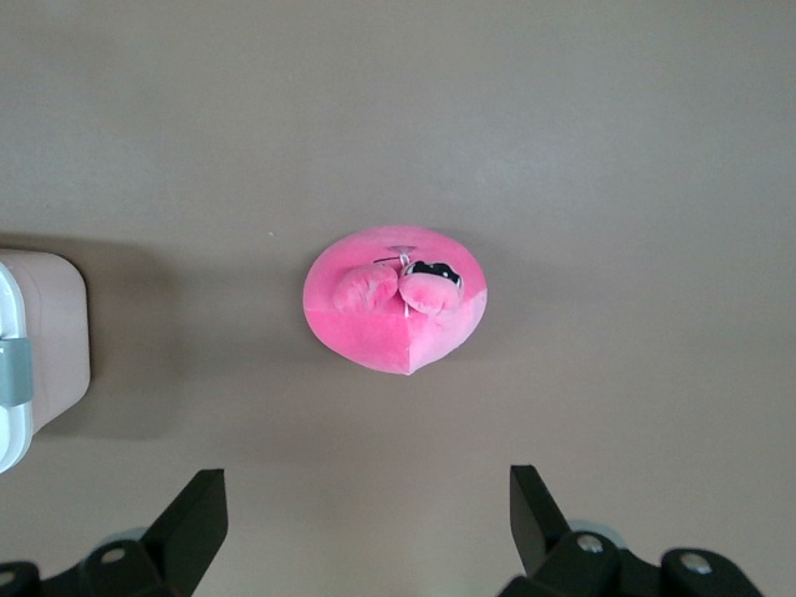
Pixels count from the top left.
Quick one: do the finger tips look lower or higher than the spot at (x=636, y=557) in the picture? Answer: higher
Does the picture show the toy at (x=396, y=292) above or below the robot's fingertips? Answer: above
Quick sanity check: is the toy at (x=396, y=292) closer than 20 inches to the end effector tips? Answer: yes
